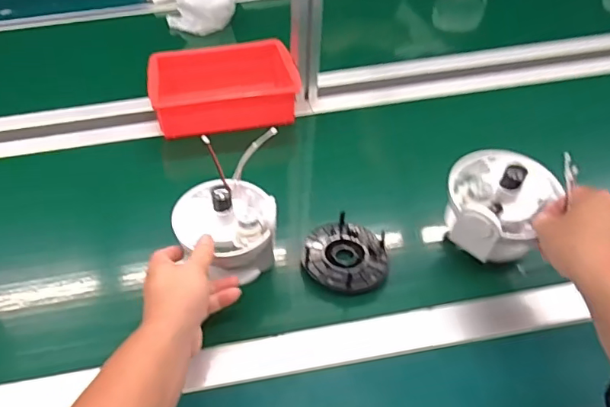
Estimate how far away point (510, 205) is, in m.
0.529
